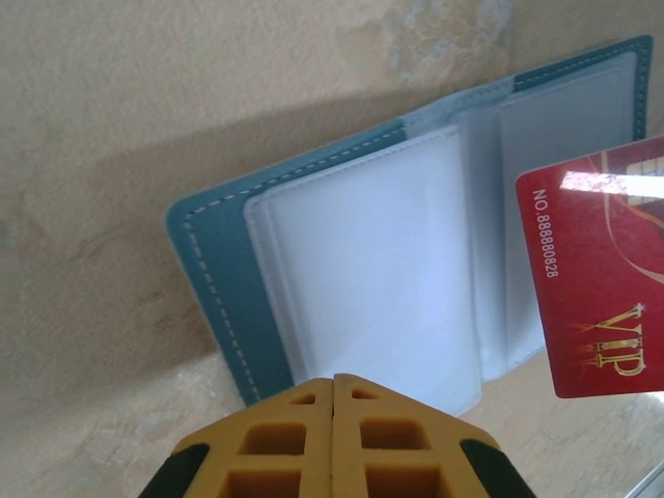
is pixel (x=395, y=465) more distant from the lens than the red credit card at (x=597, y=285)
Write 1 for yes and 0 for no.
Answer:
0
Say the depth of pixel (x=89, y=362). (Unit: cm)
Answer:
Roughly 9.1 centimeters.
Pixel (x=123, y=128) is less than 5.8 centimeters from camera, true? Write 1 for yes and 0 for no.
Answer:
0
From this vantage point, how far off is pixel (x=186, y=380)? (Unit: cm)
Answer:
It's roughly 10.3 centimeters from the lens.
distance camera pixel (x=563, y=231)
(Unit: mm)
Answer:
100 millimeters from the camera.
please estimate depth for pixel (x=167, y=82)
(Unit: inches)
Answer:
Roughly 3.2 inches.
